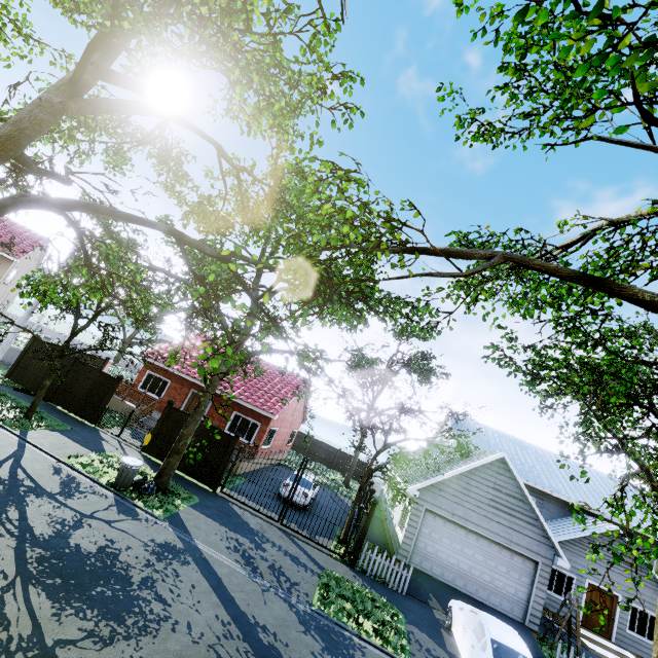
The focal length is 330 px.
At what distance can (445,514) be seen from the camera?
15.0 m

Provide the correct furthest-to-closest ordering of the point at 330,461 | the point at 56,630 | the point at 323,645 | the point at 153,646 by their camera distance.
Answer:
1. the point at 330,461
2. the point at 323,645
3. the point at 153,646
4. the point at 56,630

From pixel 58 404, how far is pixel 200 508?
10203 millimetres

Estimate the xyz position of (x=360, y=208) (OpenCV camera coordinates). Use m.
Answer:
(0.33, -1.29, 3.51)

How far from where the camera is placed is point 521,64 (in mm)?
5730

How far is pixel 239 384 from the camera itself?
73.1 ft

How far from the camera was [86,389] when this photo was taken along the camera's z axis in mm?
16734

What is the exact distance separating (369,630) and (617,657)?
51.6ft

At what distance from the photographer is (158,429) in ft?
51.5

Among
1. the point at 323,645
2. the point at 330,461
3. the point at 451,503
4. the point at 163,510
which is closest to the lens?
the point at 323,645

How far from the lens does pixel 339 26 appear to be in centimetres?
519

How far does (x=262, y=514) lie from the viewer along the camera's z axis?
14.2 meters

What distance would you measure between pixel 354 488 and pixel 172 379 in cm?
1842

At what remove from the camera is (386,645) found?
9.29 meters

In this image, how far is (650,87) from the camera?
2.91 meters

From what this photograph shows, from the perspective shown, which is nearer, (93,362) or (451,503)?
(451,503)

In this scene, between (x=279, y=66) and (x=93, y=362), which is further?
(x=93, y=362)

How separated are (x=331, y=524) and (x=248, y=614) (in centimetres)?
973

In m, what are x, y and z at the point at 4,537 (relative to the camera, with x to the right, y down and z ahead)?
(-6.95, 4.46, 7.05)

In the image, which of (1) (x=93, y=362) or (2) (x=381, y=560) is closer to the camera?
(2) (x=381, y=560)

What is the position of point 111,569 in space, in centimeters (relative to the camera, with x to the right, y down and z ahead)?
(-496, 548, 750)

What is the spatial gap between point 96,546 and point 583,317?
38.1ft

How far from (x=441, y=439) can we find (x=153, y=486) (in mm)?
23710
